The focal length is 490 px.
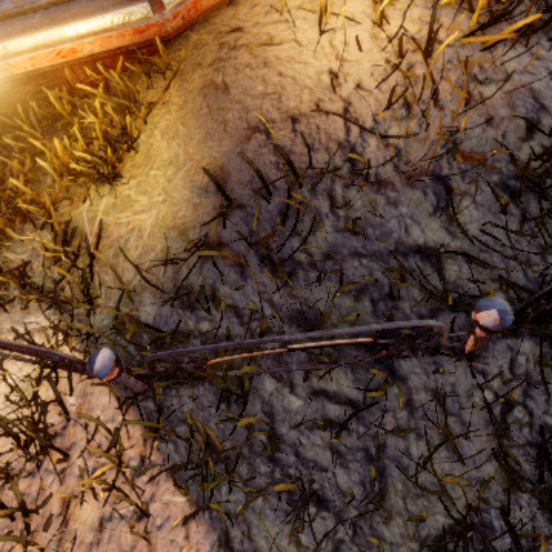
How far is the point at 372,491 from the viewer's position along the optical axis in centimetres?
301

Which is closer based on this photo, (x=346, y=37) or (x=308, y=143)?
(x=308, y=143)

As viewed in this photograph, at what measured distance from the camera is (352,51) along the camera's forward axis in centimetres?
330

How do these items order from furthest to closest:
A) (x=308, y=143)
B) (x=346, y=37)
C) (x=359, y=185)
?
1. (x=346, y=37)
2. (x=308, y=143)
3. (x=359, y=185)

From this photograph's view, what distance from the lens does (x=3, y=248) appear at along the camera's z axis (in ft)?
13.2

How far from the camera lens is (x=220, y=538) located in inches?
116

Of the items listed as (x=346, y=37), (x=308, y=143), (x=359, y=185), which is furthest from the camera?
(x=346, y=37)

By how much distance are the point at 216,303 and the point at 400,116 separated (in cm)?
171

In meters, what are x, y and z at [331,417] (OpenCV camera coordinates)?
(0.30, 0.79, 3.08)

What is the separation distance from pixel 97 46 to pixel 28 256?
1809 mm

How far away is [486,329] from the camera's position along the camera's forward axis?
2537 mm

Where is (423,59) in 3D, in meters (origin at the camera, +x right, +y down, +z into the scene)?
(0.97, -1.44, 3.16)

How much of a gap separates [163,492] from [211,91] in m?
2.70

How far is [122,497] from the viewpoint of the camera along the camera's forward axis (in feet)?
9.06

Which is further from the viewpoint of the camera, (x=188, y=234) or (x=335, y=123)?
(x=188, y=234)

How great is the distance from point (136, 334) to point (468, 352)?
2.07 meters

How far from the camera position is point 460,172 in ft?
9.65

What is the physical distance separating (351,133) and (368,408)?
1.64 meters

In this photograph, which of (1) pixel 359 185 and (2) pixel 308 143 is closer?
(1) pixel 359 185

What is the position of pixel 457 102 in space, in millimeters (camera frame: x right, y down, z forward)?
(1154, -1125, 3132)

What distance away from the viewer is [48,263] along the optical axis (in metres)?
3.86

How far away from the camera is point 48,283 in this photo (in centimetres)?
379

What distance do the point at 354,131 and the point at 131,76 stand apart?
218 centimetres
